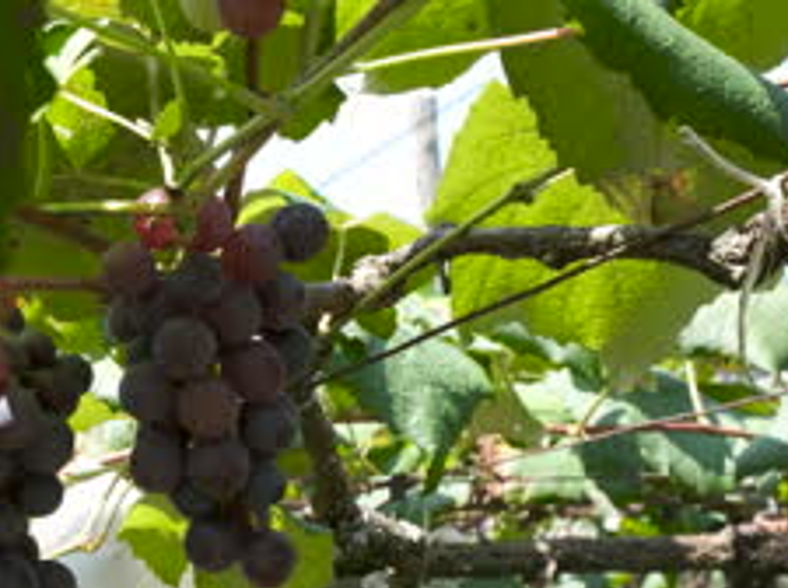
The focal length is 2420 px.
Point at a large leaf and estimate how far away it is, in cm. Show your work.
Location: (583, 302)
Edges: (457, 141), (660, 358)
Apparent span = √((660 - 457)² + (358 - 141)²) = 297 px
Physical span ≈ 13.4 cm
Distance = focal length × physical span / apparent span = 2420 × 13.4 / 297 = 109.2 cm
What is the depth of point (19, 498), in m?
0.822
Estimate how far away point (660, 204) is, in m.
0.934
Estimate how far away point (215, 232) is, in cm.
81.6
